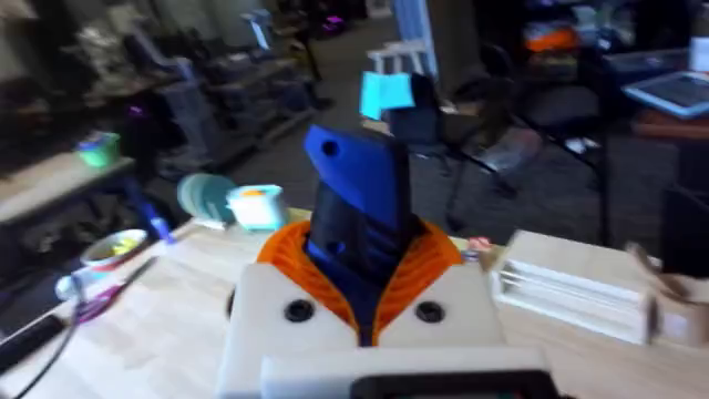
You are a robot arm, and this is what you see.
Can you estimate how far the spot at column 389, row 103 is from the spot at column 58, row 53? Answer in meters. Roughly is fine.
4.07 m
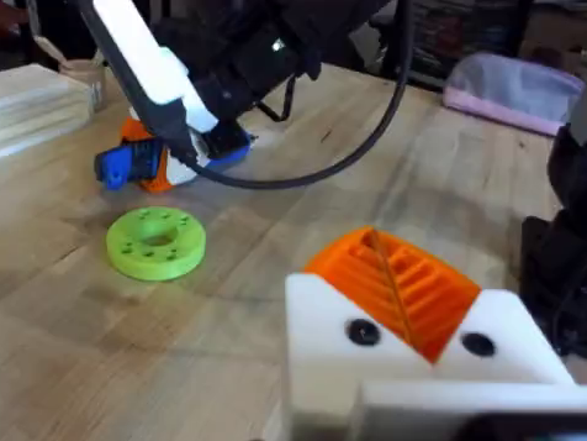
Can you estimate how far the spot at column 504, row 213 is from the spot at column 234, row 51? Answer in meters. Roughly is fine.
0.38 m
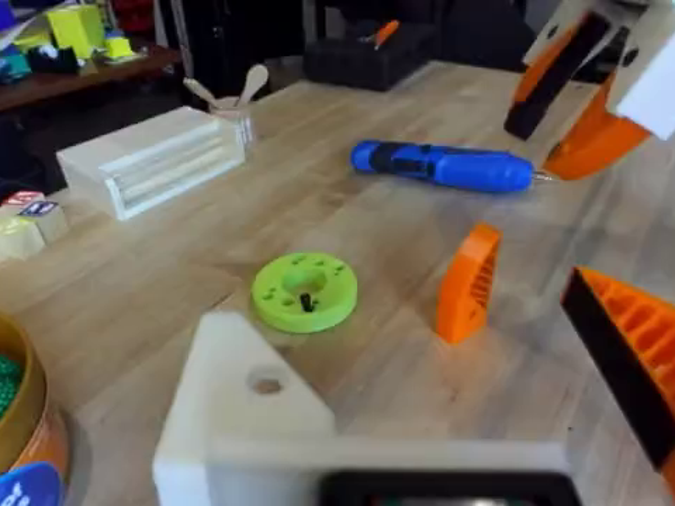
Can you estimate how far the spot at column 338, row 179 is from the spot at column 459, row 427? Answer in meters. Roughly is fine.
0.36 m
